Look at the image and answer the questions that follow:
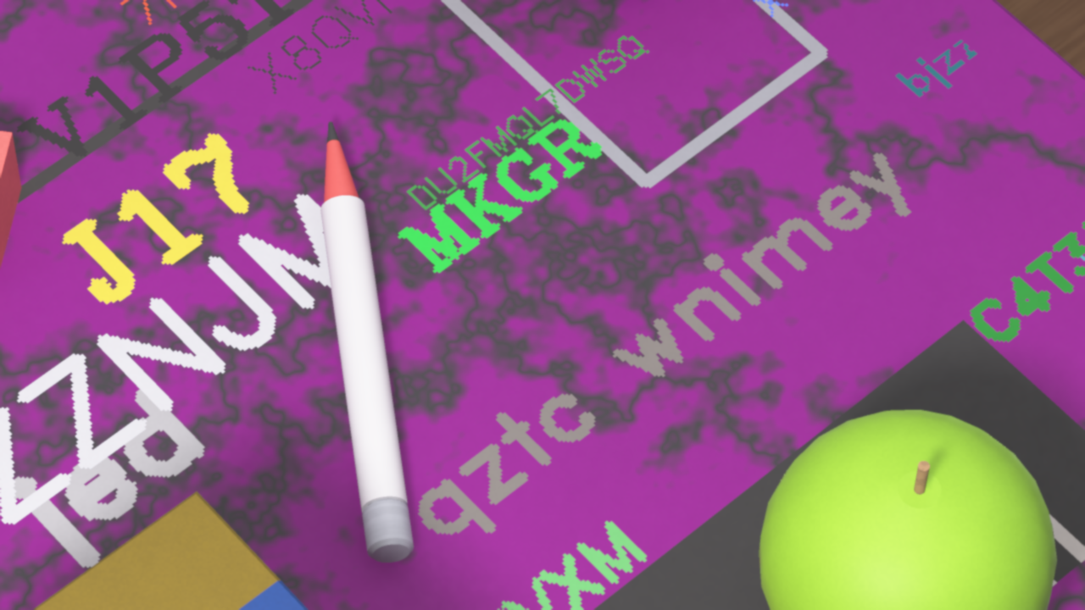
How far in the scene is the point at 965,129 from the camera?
990mm

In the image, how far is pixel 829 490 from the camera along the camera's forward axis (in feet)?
2.863

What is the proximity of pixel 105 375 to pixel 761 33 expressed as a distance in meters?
0.185

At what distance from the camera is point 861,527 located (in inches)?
34.08

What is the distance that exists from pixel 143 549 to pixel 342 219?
15.0 cm

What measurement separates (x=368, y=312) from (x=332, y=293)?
0.012m

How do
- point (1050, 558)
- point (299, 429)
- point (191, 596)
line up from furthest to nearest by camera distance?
point (299, 429)
point (1050, 558)
point (191, 596)

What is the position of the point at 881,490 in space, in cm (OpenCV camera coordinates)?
(7.2, 4.0, 86.8)

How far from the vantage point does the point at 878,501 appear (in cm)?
86.7

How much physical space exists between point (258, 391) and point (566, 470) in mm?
75

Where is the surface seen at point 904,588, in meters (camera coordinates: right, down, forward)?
(0.077, 0.060, 0.862)

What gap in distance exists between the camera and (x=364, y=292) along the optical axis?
95.1cm

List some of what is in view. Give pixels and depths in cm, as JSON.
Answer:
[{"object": "pen", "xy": [364, 363], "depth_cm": 94.0}]

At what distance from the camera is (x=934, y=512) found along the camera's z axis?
865 millimetres

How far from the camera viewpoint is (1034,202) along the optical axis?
0.979 meters

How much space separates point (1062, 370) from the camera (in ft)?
3.130

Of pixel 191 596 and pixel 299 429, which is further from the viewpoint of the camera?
pixel 299 429

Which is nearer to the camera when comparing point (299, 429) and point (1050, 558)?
point (1050, 558)
